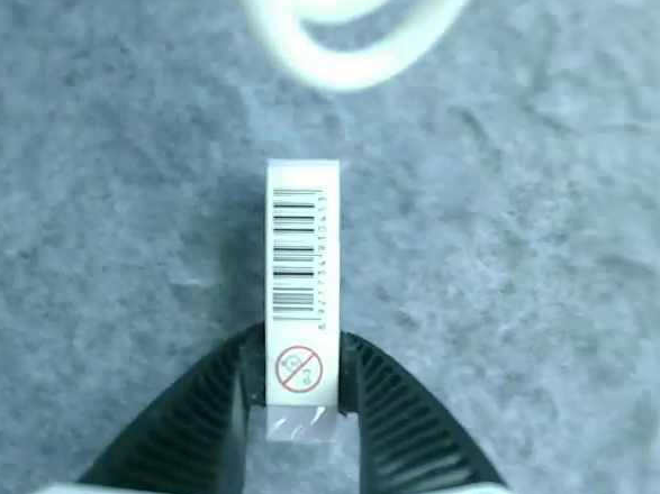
which one closer to camera, the point at x=606, y=29 or the slim white barcoded stick located at x=304, y=249?
=> slim white barcoded stick located at x=304, y=249
Need the closer of the point at x=23, y=182 and the point at x=139, y=456 to the camera.
=> point at x=139, y=456
Depth to the point at x=186, y=465, please. (in inches) Digits only.
=> 3.3
Find the depth of the point at x=83, y=433. (in inches) Digits only.
=> 5.2
What's the camera depth reading for the point at x=188, y=228 (inches)? Digits only.
=> 5.0
camera to the point at x=292, y=189 distance pls
(in inches) Digits only.
=> 4.1
